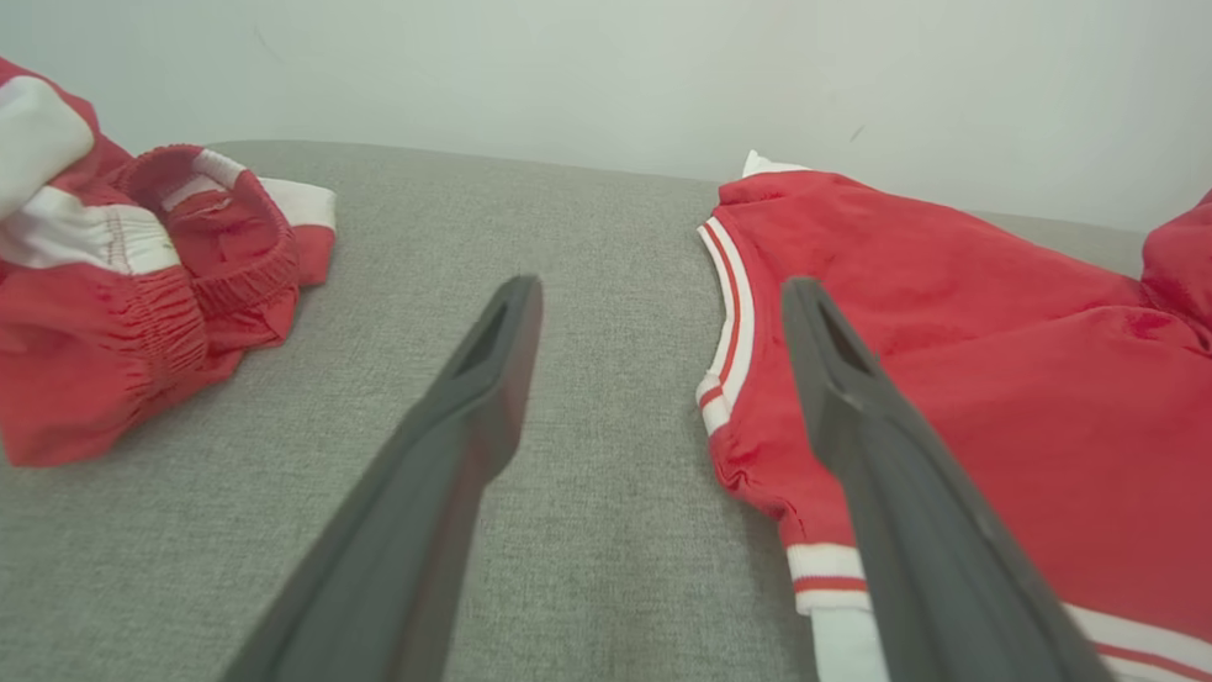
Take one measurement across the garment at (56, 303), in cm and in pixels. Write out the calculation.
Real size ≈ 10.8 cm
Opposite edges: (21, 464), (97, 124)
Apparent size = √((97 − 21)² + (464 − 124)²) = 348 px
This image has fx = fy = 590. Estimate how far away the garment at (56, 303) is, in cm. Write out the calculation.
Distance from the camera = focal length × real size / apparent size = 590 × 10.8 / 348 = 18.3 cm
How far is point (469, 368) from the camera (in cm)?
8.7
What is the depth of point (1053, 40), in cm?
57.0
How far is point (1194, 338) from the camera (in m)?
0.286
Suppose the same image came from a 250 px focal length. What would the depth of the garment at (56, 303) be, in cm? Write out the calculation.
Distance from the camera = focal length × real size / apparent size = 250 × 10.8 / 348 = 7.8 cm
